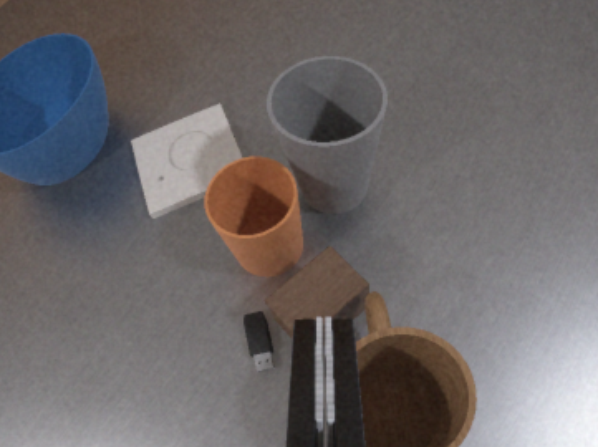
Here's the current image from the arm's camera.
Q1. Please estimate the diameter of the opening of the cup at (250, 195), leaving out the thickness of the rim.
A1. 6 cm

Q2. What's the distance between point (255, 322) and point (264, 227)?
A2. 8 cm

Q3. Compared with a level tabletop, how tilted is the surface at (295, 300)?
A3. 0 degrees

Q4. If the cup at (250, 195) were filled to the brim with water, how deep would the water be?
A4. 7 cm

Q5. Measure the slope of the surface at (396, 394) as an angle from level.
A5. 0 degrees

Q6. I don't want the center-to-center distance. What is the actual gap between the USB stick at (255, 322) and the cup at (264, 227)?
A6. 3 cm

